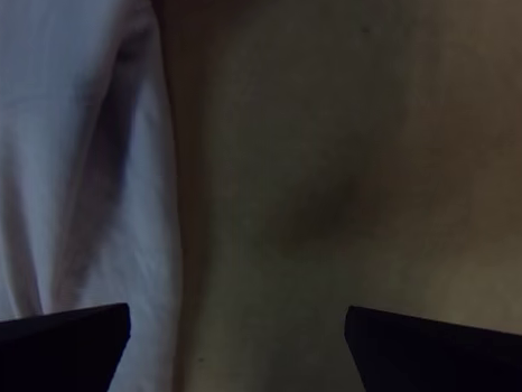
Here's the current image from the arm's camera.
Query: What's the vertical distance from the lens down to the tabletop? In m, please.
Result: 0.127 meters
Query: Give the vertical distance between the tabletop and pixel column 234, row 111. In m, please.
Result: 0.000 meters
